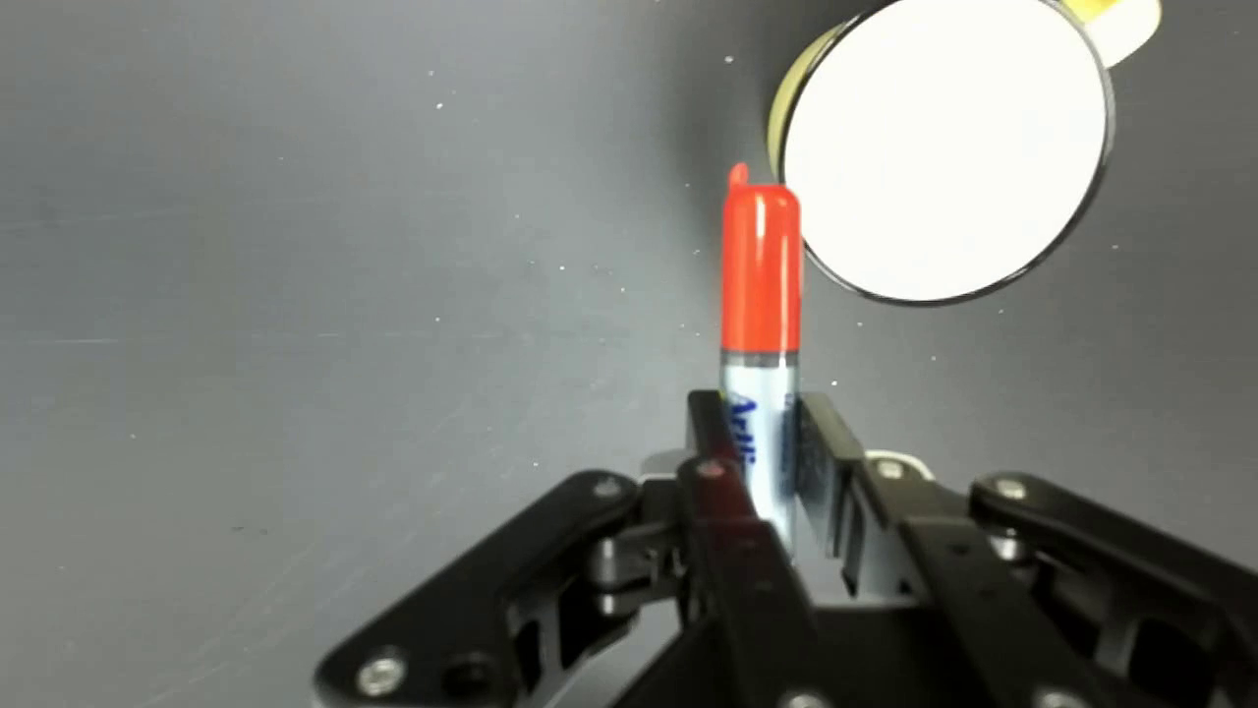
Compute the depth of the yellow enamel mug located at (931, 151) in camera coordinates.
21.5 centimetres
